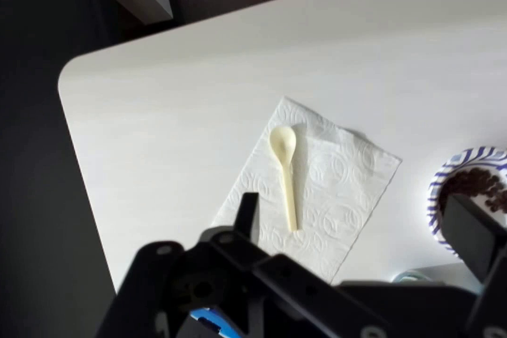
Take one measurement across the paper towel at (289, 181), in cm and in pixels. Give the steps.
Real span: about 17.9 cm
Endpoints: (248, 159), (364, 223)
Apparent span = sqrt((364 - 248)^2 + (223 - 159)^2) = 132 px
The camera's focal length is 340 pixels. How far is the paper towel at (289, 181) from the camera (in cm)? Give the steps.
Distance from the camera = focal length * real span / apparent span = 340 * 17.9 / 132 = 46.1 cm
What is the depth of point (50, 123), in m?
0.778
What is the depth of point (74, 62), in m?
0.474
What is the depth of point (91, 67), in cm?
47.4
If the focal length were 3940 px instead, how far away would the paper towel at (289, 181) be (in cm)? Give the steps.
Distance from the camera = focal length * real span / apparent span = 3940 * 17.9 / 132 = 534.3 cm
